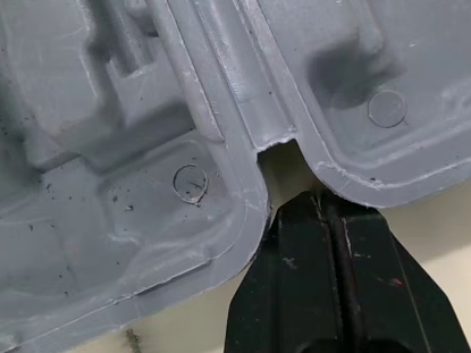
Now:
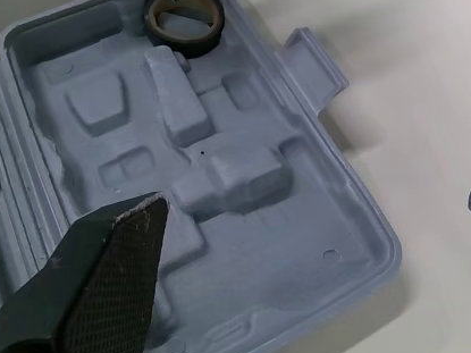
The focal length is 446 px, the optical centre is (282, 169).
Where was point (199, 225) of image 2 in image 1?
out of view
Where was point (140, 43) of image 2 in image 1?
out of view
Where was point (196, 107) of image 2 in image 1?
out of view
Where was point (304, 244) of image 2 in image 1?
out of view
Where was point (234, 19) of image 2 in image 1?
out of view
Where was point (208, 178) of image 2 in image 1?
out of view
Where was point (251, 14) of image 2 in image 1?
out of view
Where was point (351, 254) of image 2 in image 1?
out of view
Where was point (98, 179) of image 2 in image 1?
out of view
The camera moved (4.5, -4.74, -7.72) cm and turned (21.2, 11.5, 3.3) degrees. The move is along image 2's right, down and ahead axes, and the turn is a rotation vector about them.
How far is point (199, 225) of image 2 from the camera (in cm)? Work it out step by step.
Match in image 1: out of view, so can't triangulate
Depth by eye ≈ 19.6 cm
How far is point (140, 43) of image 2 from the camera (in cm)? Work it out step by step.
Match in image 1: out of view, so can't triangulate
Depth by eye ≈ 24.2 cm
